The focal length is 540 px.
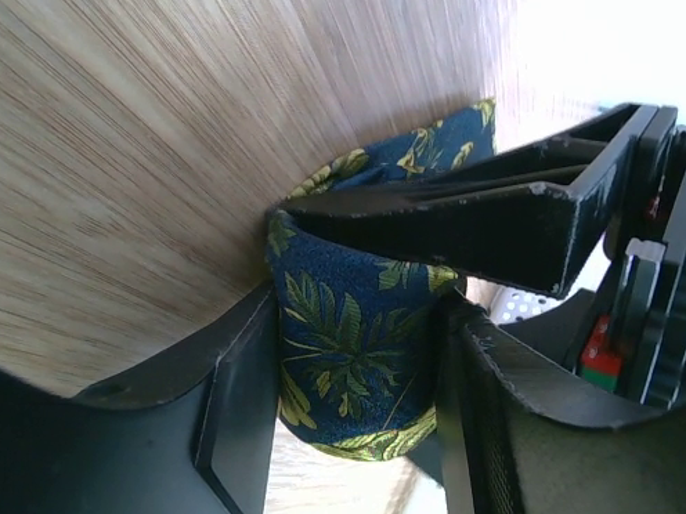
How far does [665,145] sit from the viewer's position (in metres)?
0.15

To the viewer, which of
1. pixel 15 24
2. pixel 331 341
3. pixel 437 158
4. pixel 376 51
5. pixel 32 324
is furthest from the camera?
pixel 437 158

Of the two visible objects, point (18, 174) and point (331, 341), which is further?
point (331, 341)

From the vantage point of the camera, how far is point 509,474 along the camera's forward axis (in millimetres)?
74

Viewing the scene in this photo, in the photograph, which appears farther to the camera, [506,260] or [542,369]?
[506,260]

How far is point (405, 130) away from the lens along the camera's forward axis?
0.20 m

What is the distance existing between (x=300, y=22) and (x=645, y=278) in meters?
0.10

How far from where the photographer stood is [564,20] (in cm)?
36.7

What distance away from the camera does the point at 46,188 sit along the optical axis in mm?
90

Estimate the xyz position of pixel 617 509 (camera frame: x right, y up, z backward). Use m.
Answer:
(0.026, -0.024, -0.051)

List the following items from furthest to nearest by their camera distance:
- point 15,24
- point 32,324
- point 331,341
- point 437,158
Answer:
point 437,158 > point 331,341 > point 32,324 > point 15,24

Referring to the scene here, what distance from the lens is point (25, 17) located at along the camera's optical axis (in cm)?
7.7

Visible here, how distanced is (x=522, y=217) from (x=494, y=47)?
184 millimetres

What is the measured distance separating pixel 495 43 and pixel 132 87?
212mm

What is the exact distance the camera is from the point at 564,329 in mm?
163

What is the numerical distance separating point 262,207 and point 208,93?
38 millimetres

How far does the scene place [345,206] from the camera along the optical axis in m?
0.14

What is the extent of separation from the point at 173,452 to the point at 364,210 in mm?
78

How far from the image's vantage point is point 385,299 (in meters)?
0.12

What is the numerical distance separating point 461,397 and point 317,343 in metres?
0.03

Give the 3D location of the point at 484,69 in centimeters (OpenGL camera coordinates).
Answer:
(7.0, 9.2, -25.9)

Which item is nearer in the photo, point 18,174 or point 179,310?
point 18,174

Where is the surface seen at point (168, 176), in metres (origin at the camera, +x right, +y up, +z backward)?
(-0.036, 0.017, -0.112)
